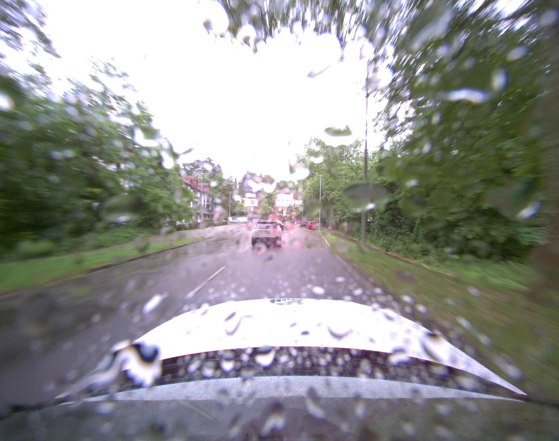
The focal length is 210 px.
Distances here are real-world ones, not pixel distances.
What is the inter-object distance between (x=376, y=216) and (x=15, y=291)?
2858 cm

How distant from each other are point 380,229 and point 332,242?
12281mm

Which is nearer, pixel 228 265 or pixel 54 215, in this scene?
pixel 228 265

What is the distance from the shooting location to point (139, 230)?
55.1 ft

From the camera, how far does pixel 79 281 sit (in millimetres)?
5805

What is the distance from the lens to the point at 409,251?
631 inches

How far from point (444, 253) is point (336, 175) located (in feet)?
77.8

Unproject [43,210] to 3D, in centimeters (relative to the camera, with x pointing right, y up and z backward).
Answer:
(-1159, 40, -1012)

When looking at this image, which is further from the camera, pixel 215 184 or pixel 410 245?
pixel 215 184

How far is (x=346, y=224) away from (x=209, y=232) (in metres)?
25.4

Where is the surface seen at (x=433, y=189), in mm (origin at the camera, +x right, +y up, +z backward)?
(5282, 1026, -7358)

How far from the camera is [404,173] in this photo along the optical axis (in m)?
7.83

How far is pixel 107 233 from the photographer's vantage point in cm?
1514

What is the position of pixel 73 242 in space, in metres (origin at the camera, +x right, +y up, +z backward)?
(-11.16, -1.21, -11.13)

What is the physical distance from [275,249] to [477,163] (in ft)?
32.8

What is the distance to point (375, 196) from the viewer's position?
22434 mm

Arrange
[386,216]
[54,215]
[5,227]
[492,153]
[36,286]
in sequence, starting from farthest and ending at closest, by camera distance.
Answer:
[386,216]
[54,215]
[5,227]
[492,153]
[36,286]

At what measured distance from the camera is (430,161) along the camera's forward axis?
7426 millimetres

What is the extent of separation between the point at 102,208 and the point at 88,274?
17670 millimetres

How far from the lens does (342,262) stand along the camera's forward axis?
24.3 feet

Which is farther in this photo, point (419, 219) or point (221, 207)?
point (221, 207)

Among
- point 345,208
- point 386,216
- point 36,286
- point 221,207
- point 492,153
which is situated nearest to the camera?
point 36,286

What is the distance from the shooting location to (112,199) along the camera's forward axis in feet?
65.2
